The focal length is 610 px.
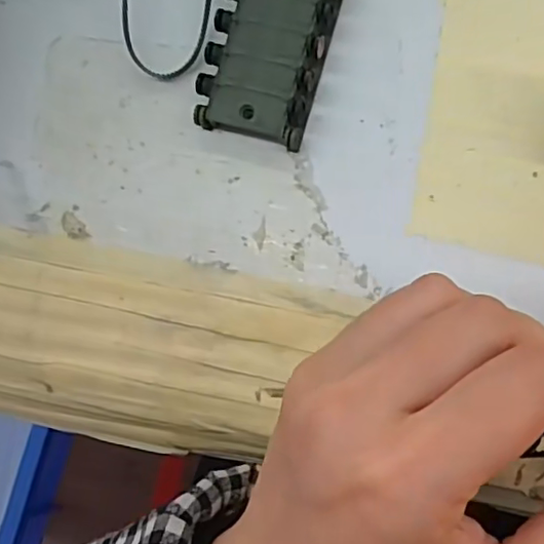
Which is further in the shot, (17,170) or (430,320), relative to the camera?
(17,170)

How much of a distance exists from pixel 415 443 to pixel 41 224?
0.204 m

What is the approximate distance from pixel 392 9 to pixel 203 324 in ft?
0.484

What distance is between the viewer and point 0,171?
0.914 feet

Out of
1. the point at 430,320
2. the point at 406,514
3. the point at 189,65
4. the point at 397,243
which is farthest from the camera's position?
the point at 189,65

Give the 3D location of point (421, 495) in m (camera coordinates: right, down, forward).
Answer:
(0.030, 0.046, 0.117)

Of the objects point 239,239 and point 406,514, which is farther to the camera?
point 239,239

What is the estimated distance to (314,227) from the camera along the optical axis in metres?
0.246

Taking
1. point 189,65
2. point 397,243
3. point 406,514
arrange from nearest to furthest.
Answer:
point 406,514 → point 397,243 → point 189,65

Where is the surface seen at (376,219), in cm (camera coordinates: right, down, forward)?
(4.2, -2.1, 24.1)

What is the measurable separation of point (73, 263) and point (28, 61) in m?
0.092

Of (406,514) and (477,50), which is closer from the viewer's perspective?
(406,514)

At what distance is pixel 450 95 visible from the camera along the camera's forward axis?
0.242 meters

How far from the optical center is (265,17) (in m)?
0.252

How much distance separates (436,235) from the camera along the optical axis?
235 mm

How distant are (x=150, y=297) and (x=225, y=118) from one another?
0.251ft

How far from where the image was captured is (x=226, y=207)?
0.256m

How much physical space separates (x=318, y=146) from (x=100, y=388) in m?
0.130

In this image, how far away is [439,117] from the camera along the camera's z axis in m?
0.242

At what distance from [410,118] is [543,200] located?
62 millimetres

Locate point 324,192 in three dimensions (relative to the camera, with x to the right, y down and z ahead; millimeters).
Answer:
(22, -31, 248)

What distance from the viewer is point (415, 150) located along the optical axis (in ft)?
0.796

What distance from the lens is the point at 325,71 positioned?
257 mm
